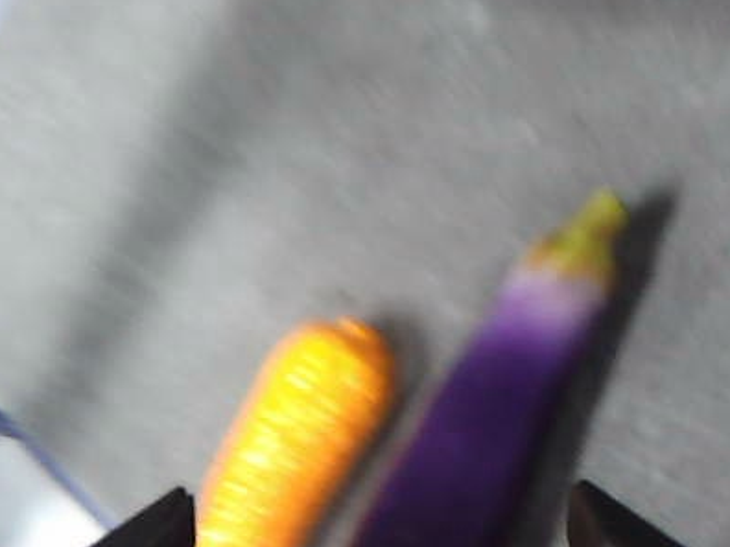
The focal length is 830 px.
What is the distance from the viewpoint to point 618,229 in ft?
0.947

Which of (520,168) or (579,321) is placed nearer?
(579,321)

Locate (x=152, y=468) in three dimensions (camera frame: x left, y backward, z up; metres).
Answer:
(0.105, -0.409, -0.097)

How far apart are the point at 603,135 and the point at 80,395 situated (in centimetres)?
31.4

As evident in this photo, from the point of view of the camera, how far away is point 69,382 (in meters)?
0.474

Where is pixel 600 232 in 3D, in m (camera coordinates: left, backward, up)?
(-0.079, -0.280, 0.014)

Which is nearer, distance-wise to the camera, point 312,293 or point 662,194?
point 662,194

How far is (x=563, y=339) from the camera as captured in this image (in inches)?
10.53

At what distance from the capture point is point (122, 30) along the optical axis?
54.8 cm

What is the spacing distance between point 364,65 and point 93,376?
0.226 m

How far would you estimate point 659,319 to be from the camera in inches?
10.86

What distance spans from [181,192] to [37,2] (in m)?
0.275

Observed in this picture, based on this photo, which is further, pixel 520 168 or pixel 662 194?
pixel 520 168

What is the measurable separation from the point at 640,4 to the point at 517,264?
0.108 m

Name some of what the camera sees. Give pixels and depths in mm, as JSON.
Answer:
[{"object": "corn", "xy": [282, 463], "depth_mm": 314}, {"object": "eggplant", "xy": [467, 483], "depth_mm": 253}]

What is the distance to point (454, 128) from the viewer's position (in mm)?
353

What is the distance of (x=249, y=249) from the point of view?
0.412 metres

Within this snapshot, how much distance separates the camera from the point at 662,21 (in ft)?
1.014
